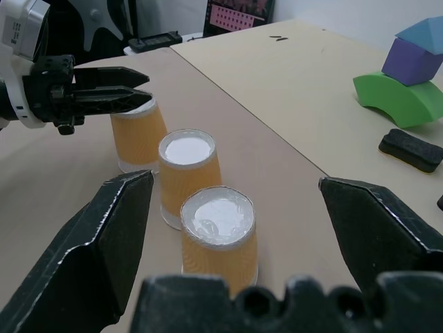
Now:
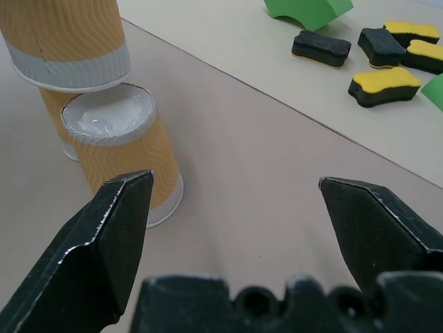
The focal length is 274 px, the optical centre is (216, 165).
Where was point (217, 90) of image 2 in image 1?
[301, 177]
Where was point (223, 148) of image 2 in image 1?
[300, 241]
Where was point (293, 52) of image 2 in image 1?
[380, 148]
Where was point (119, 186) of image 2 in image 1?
on the gripper
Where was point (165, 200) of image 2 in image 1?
hidden
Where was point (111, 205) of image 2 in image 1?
on the gripper
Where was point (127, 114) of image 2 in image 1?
[235, 222]
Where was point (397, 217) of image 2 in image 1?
on the gripper
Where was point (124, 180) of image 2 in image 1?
on the gripper
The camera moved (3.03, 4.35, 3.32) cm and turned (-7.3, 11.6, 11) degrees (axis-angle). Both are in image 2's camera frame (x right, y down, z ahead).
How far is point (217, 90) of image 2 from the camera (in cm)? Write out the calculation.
In image 1: (301, 177)
Lens distortion: small
Without the rotation = (301, 177) rotated by (7.3, -11.6, -11) degrees = (241, 132)
Shift in y = 132 - 90 = 42 px
Pixels from centre = 132 - 165 = -33 px
Depth = (focal length * move down - pixels from centre * move ahead) / shift = (274 * 4.35 - (-33) * 3.32) / 42 = (1191.9 - (-109.56)) / 42 = 1301.46 / 42 = 31.0 cm
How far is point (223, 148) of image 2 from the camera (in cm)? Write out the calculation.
In image 1: (300, 241)
Lens distortion: small
Without the rotation = (300, 241) rotated by (7.3, -11.6, -11) degrees = (250, 191)
Shift in y = 191 - 148 = 43 px
Pixels from centre = 191 - 165 = 26 px
Depth = (focal length * move down - pixels from centre * move ahead) / shift = (274 * 4.35 - 26 * 3.32) / 43 = (1191.9 - 86.32) / 43 = 1105.58 / 43 = 25.7 cm
